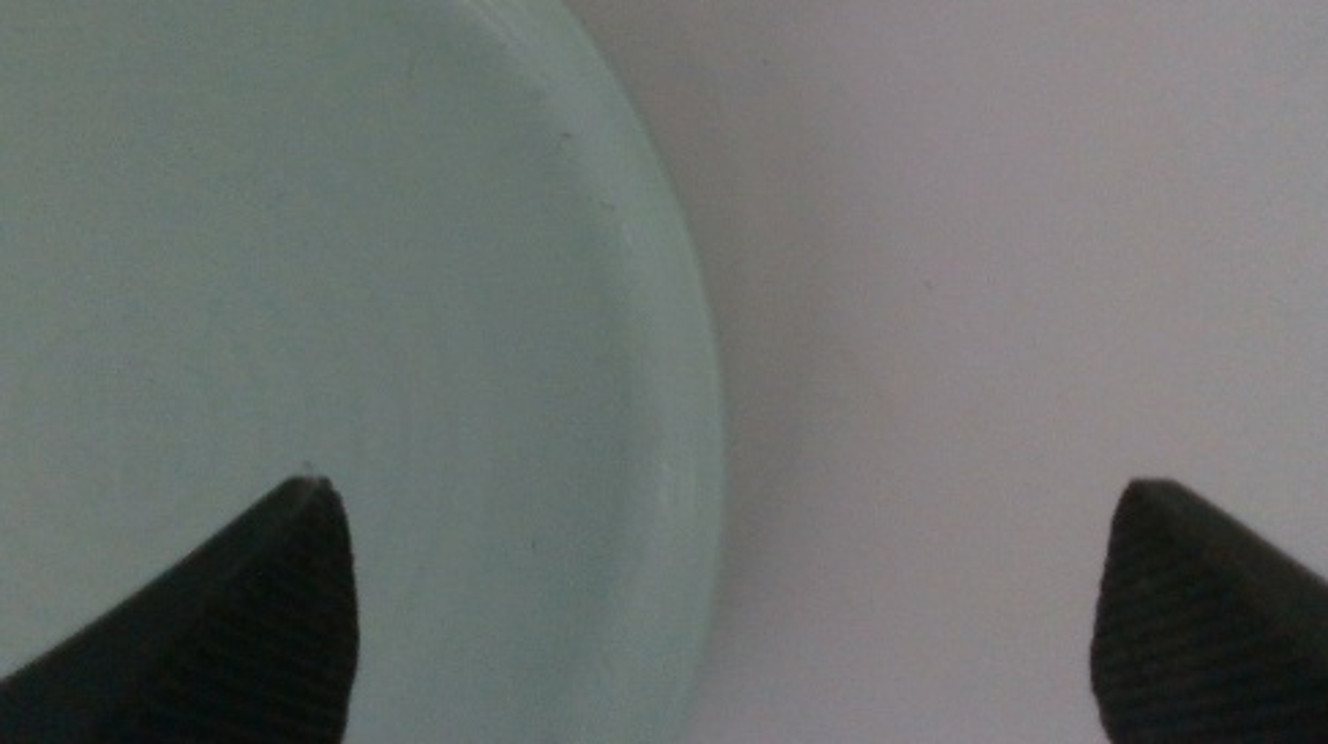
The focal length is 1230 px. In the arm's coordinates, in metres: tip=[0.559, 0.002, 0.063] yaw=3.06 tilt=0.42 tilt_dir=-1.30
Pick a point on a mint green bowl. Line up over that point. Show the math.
Mint green bowl: at (233, 224)
Spot straight below the gripper: (764, 483)
Offset right in the picture ≈ -0.081 m
Offset up in the picture ≈ 0.037 m
Picture right, in the arm's axes = (cos(yaw), sin(yaw)) = (cos(3.06), sin(3.06)) = (-0.997, 0.082)
Picture up, in the arm's axes = (-sin(yaw), cos(yaw)) = (-0.082, -0.997)
Move = offset right × picture right + offset up × picture up = -0.081 × (-0.997, 0.082) + 0.037 × (-0.082, -0.997) = (0.078, -0.044) m
Target = tip + move = (0.559, 0.002) + (0.078, -0.044) = (0.637, -0.042) m
Distance to move = √(0.078² + (-0.044)²) = 0.090 m
Lined up to begin with (within 0.02 m)? 0.090 ≥ 0.02, so no
